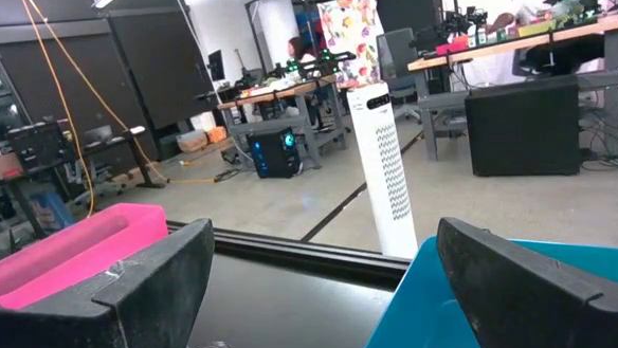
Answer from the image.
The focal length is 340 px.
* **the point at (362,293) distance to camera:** 14.3 inches
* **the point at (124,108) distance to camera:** 190.5 inches
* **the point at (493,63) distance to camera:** 107.5 inches
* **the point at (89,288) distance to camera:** 2.5 inches
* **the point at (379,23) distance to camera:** 189.5 inches
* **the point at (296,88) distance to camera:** 131.0 inches
